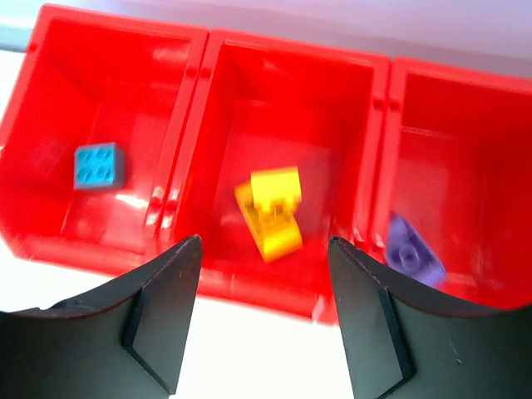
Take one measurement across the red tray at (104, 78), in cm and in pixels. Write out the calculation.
True size ~ 17.4 cm
Edges: (62, 263), (118, 17)
Size in the image = sqrt((118 - 62)**2 + (263 - 17)**2) = 252 px
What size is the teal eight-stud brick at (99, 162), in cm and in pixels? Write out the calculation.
True size ~ 3.5 cm
Edges: (99, 145), (99, 188)
Size in the image = 188 - 145 = 43 px
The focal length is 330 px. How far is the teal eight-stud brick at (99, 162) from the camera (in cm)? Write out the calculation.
Distance = focal length * true size / size in the image = 330 * 3.5 / 43 = 26.9 cm
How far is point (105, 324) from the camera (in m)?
0.064
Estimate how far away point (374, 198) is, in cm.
19.2
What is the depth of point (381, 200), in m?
0.190
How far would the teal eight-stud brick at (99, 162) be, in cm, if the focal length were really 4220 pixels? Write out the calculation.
Distance = focal length * true size / size in the image = 4220 * 3.5 / 43 = 343.5 cm
